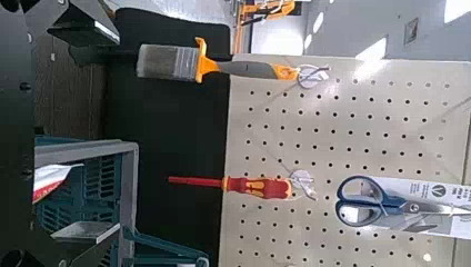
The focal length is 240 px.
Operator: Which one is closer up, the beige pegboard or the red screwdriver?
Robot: the red screwdriver
